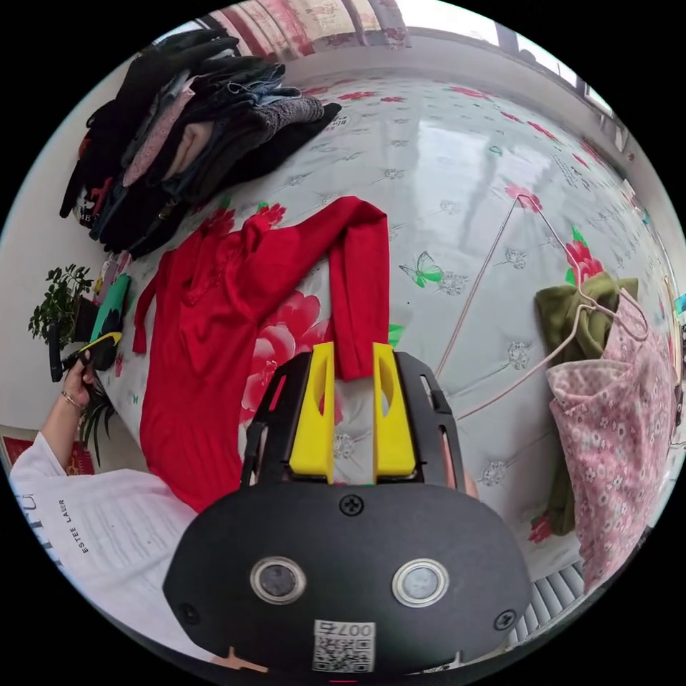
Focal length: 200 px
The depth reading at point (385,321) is 0.22 m.
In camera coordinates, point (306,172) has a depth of 0.31 m.
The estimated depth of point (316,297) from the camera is 0.25 m.
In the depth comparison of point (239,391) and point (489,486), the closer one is point (489,486).
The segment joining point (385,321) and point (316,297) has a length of 0.09 m.
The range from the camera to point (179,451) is 0.26 m.
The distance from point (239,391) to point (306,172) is 0.42 m.
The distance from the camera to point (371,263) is 0.24 m.
